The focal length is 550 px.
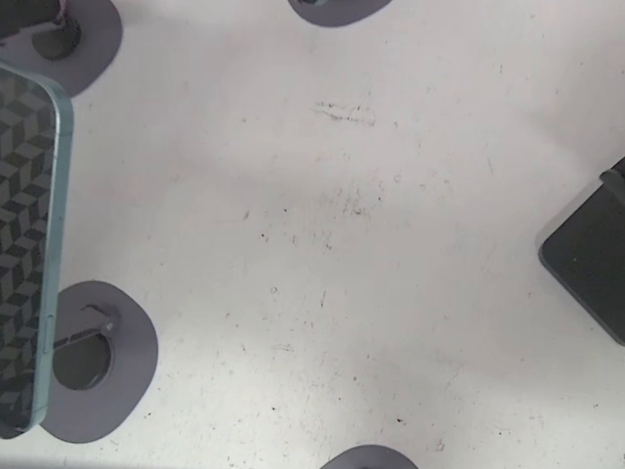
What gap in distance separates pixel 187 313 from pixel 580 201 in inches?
9.41

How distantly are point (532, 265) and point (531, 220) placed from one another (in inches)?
0.97

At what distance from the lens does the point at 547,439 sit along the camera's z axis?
0.287 meters

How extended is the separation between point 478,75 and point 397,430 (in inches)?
8.13

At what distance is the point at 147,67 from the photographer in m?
0.376

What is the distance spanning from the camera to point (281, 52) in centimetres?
36.6

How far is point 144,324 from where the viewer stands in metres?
0.333

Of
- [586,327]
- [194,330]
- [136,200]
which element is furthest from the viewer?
[136,200]

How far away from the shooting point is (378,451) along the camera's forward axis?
0.973 ft

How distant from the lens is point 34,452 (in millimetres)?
322

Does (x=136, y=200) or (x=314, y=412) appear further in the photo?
(x=136, y=200)

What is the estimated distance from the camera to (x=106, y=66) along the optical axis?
0.380 meters

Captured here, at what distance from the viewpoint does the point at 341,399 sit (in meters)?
0.307

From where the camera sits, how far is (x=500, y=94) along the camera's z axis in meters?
0.338

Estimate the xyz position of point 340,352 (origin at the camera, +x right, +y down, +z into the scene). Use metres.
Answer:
(0.017, 0.064, 0.313)

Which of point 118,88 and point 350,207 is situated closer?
point 350,207

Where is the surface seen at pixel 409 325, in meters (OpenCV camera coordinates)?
(0.056, 0.049, 0.312)

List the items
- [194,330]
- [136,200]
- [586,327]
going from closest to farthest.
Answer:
[586,327]
[194,330]
[136,200]

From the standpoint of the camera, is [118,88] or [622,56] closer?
[622,56]

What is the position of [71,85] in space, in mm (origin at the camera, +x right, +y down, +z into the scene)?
(-163, -94, 379)

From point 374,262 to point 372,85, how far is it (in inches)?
4.24

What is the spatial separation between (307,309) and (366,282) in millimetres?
38

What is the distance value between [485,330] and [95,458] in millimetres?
233
